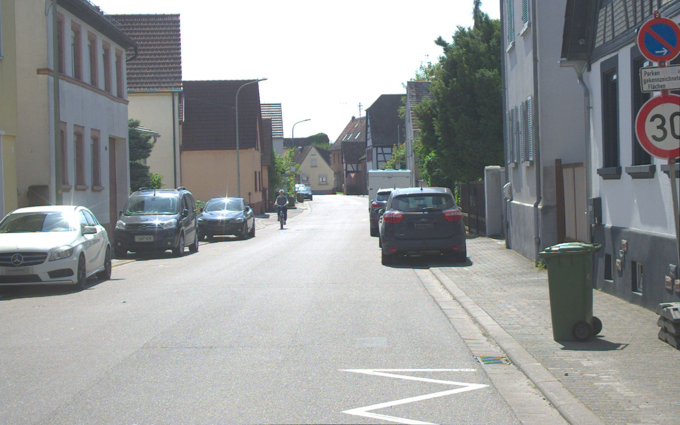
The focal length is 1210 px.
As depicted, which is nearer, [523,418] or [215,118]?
[523,418]

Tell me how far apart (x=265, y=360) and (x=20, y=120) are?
15943 mm

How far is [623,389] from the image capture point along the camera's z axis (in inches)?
359

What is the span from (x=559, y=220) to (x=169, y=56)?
4162cm

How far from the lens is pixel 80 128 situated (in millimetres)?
31671

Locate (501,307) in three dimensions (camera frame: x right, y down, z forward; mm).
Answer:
(2131, 1284, 15791)

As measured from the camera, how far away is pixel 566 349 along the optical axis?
37.7 ft

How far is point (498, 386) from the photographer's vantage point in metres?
9.55

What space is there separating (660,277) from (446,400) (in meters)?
5.72

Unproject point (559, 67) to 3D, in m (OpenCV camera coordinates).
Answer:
(3.94, -2.49, 21.61)

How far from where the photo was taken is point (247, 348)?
1198cm

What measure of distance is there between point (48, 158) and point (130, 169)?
9.47 m

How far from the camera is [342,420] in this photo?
8152mm

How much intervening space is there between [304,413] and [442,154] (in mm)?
39821

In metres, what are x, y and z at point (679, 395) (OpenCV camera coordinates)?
(2.47, 1.35, 8.78)

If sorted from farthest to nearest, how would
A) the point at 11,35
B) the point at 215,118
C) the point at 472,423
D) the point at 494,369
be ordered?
the point at 215,118 → the point at 11,35 → the point at 494,369 → the point at 472,423

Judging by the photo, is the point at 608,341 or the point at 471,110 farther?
the point at 471,110

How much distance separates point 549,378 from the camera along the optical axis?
31.9 feet

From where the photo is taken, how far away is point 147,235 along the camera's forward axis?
1223 inches

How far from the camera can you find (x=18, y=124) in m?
25.5

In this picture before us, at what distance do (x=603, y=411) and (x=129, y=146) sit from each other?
105 ft

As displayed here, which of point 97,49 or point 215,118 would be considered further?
point 215,118

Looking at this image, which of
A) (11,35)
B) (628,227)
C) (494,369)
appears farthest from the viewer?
(11,35)
